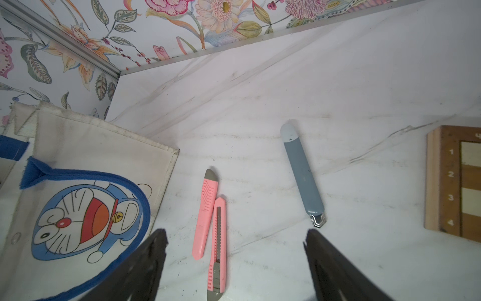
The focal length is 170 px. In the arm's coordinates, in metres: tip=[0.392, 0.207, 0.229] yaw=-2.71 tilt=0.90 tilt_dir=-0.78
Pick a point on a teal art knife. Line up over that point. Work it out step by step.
Teal art knife: pixel (301, 169)
Going straight down, the gripper lands at: (288, 222)
Error right in the picture ≈ 0.031 m
Error up in the picture ≈ 0.076 m
Picture right, in the arm's axes = (cos(yaw), sin(yaw)) = (cos(-2.71), sin(-2.71)) = (-0.908, -0.418)
Picture up, in the arm's axes = (-sin(yaw), cos(yaw)) = (0.418, -0.908)
Move = error right × picture right + error up × picture up = 0.031 × (-0.908, -0.418) + 0.076 × (0.418, -0.908) = (0.004, -0.082) m
Goal = tip + move = (0.392, 0.207) + (0.004, -0.082) = (0.396, 0.125) m
Length of the move = √(0.004² + (-0.082)²) = 0.082 m
Lined up before moving (within 0.02 m)? 0.082 ≥ 0.02, so no
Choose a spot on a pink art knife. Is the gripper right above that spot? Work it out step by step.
Pink art knife: pixel (211, 182)
Going straight down, the gripper lands at: (288, 222)
Error right in the picture ≈ -0.142 m
Error up in the picture ≈ 0.065 m
Picture right, in the arm's axes = (cos(yaw), sin(yaw)) = (cos(-2.71), sin(-2.71)) = (-0.908, -0.418)
Picture up, in the arm's axes = (-sin(yaw), cos(yaw)) = (0.418, -0.908)
Move = error right × picture right + error up × picture up = -0.142 × (-0.908, -0.418) + 0.065 × (0.418, -0.908) = (0.156, 0.000) m
Goal = tip + move = (0.392, 0.207) + (0.156, 0.000) = (0.548, 0.207) m
Length of the move = √(0.156² + 0.000²) = 0.156 m
Lined up (within 0.02 m)? 0.156 ≥ 0.02, so no
